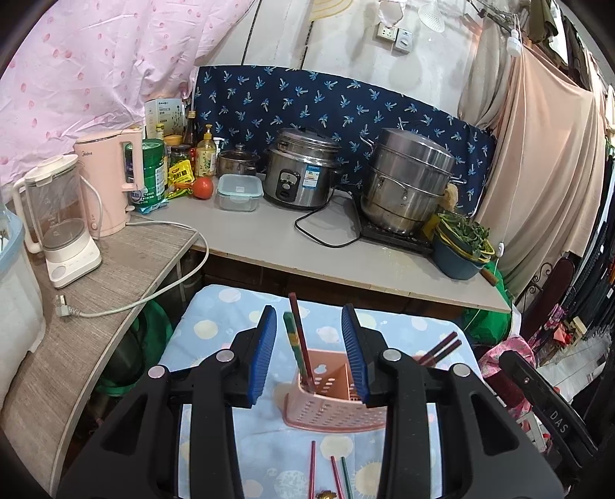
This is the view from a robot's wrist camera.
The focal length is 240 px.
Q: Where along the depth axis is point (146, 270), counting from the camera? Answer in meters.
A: 0.384 m
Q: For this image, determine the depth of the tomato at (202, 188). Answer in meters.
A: 0.710 m
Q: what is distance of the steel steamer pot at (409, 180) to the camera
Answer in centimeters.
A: 63.7 cm
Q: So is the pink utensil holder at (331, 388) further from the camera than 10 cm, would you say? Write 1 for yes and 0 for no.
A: 1
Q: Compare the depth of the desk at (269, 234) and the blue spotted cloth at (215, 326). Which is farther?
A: the desk
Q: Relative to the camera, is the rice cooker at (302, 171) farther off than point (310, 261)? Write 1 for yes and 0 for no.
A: 1
